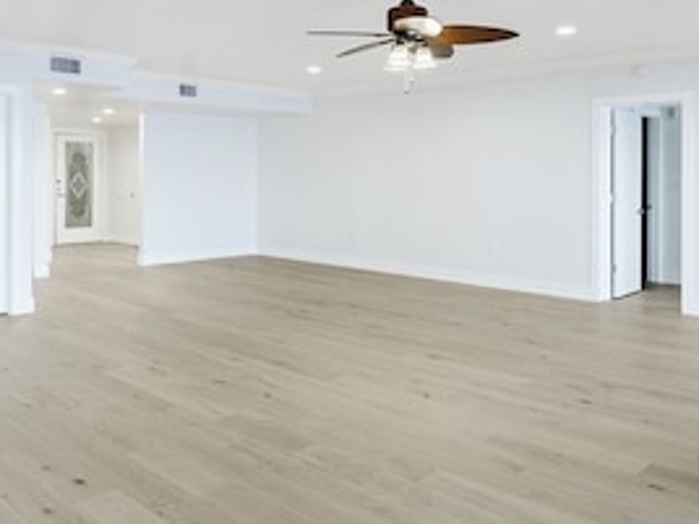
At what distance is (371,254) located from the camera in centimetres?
935

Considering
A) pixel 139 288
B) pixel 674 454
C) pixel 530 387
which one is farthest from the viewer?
pixel 139 288

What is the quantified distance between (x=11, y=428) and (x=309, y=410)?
5.03 feet

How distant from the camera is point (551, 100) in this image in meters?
7.43

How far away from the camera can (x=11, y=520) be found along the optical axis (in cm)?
257

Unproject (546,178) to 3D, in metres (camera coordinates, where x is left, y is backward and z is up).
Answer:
(-2.07, -7.58, 0.95)

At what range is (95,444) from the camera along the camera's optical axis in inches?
129

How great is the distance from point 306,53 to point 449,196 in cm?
281

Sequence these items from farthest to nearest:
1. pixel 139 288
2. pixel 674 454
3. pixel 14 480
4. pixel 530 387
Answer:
1. pixel 139 288
2. pixel 530 387
3. pixel 674 454
4. pixel 14 480

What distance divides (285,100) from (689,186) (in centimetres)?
515

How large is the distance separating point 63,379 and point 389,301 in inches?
146

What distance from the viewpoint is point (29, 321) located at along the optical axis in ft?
18.9

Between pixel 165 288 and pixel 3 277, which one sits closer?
pixel 3 277

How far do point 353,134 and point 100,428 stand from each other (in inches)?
258

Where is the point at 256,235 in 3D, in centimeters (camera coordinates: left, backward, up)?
(152, -1087, 47)

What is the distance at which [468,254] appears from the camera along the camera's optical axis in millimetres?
8380

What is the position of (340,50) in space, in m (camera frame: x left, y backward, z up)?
(0.11, -6.23, 1.99)

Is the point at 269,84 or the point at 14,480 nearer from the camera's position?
the point at 14,480

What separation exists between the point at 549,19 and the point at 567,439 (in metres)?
3.12

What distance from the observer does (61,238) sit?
36.4 ft

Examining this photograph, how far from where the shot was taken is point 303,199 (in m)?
10.1

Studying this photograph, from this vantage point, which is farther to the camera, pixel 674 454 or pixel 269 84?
pixel 269 84

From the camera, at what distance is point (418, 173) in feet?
28.5
